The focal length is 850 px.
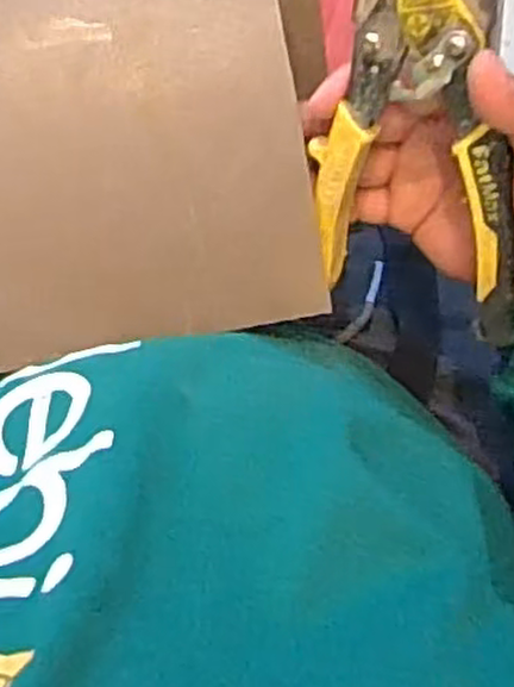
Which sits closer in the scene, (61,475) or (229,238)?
(61,475)

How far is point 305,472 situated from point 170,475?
0.054 metres

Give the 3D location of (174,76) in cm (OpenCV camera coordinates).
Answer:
(-3.8, -12.1, 37.5)

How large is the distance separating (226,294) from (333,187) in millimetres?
69

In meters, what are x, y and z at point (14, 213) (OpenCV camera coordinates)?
(-0.113, -0.061, 0.383)

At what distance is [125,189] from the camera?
1.258 ft

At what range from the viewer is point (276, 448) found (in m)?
0.332

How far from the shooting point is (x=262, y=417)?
0.341 m

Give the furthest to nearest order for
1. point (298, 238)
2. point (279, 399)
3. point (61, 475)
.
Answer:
point (298, 238), point (279, 399), point (61, 475)

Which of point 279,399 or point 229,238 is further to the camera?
point 229,238

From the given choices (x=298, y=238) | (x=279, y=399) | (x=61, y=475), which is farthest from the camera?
(x=298, y=238)

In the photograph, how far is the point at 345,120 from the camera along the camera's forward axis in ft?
1.211

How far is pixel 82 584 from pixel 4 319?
0.174 m

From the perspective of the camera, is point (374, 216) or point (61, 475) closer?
point (61, 475)

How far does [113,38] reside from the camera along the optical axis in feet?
1.220

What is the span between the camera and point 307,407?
1.155 feet

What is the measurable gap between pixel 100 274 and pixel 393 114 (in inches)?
6.04

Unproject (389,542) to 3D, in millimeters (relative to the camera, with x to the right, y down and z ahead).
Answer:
(46, 70, 314)

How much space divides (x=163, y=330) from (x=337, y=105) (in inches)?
5.06

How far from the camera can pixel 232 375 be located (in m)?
0.359

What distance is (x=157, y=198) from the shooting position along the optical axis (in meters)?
0.385

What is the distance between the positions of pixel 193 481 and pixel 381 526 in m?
0.070

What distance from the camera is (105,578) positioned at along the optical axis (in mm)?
257
